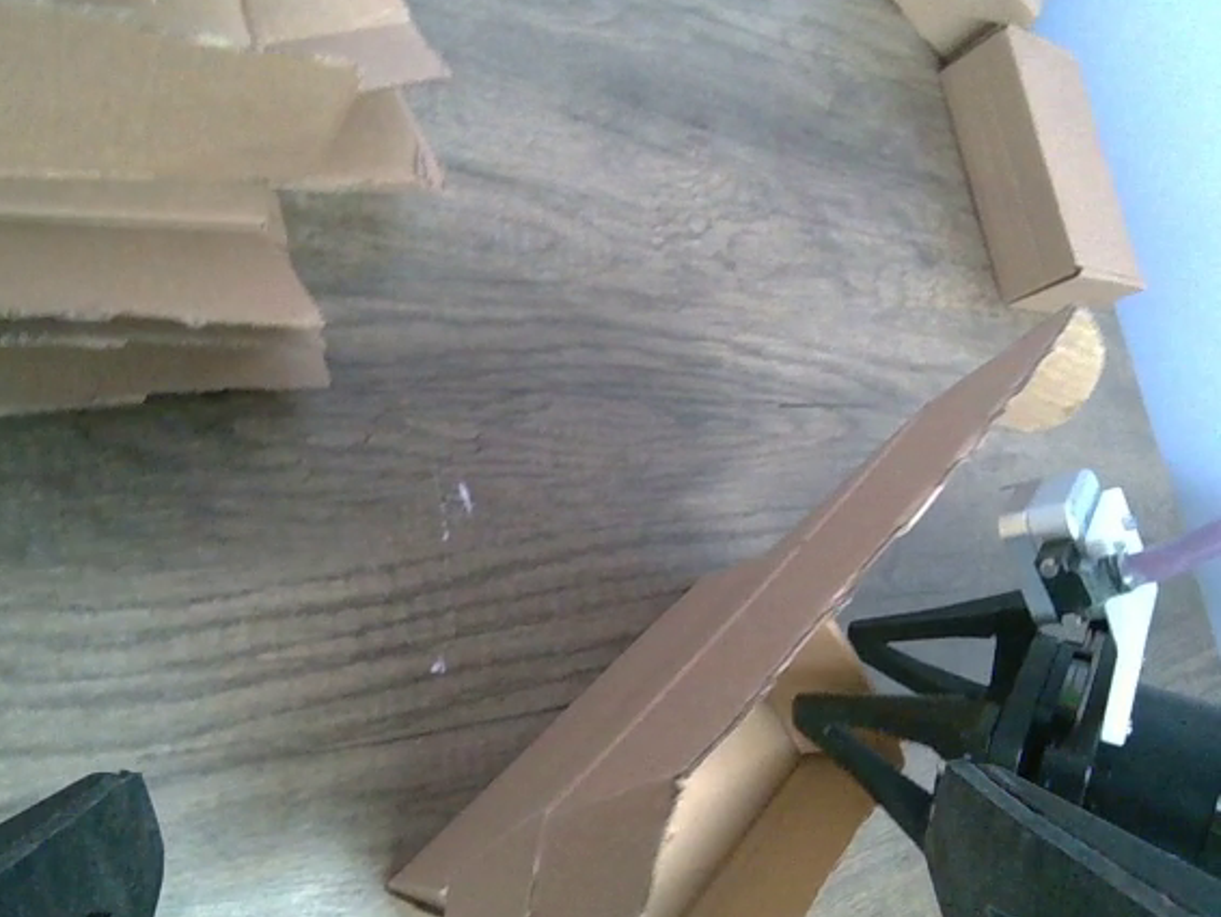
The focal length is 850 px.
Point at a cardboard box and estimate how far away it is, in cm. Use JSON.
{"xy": [1045, 199], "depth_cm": 54.4}
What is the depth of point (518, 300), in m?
0.35
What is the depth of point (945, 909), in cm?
9.2
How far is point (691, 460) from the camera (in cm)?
38.4
